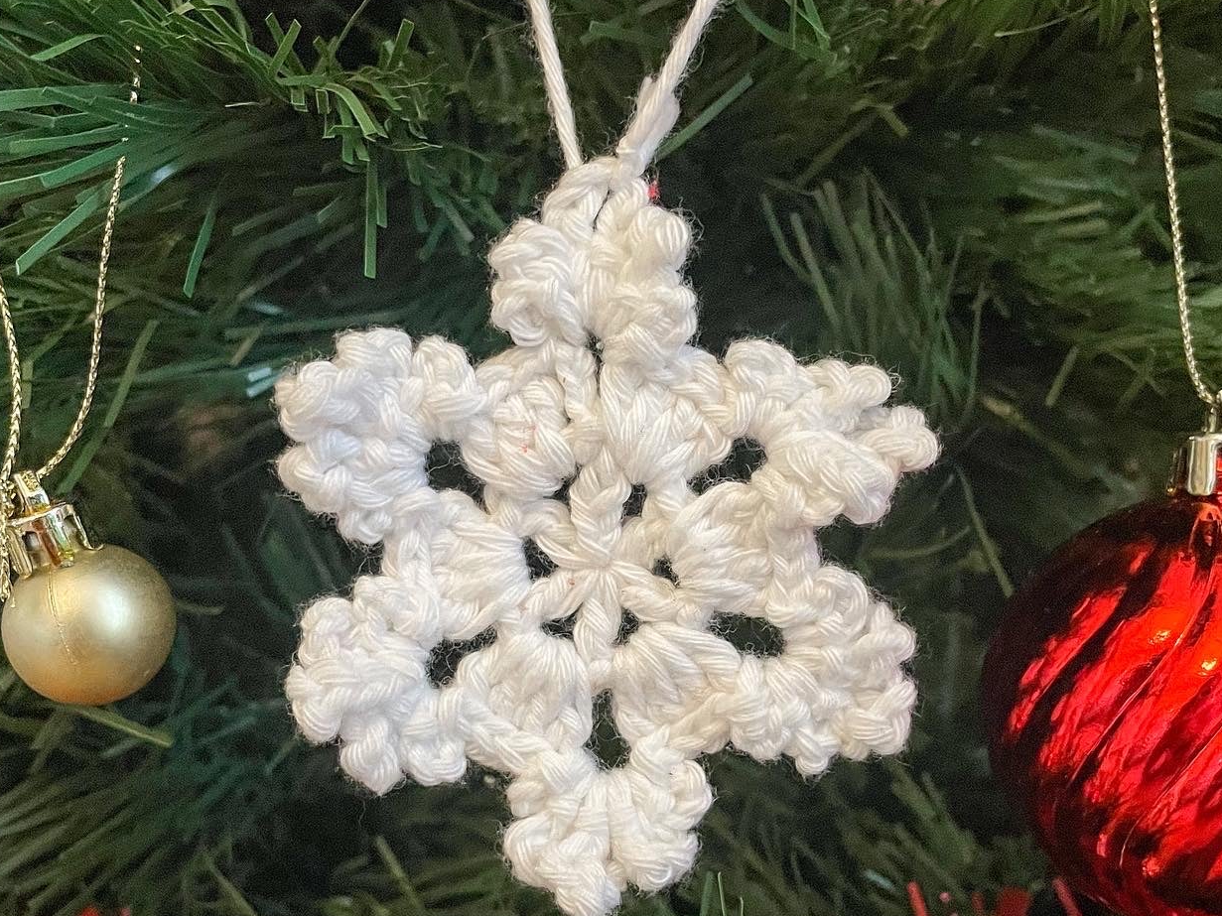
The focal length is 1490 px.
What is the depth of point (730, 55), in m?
0.219
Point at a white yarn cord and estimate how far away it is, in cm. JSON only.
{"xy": [541, 23], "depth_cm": 20.0}
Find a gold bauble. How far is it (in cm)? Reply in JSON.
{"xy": [89, 626], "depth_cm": 21.8}
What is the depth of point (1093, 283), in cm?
21.4
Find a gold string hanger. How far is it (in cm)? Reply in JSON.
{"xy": [34, 477], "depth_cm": 22.1}
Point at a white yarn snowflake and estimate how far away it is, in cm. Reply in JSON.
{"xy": [599, 551], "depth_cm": 22.1}
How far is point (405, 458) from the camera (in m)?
0.217
